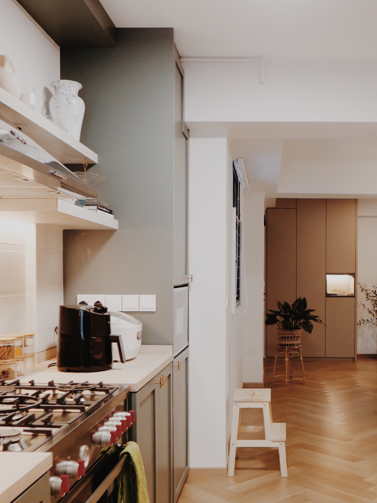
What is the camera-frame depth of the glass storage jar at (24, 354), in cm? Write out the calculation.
Opposite edges: (16, 331), (25, 371)
Actual span across the line of sight ≈ 18.7 cm
Span in pixels = √((25 − 16)² + (371 − 331)²) = 41 px
Focal length ≈ 580 px
Distance = focal length × actual span / span in pixels = 580 × 18.7 / 41 = 264.5 cm
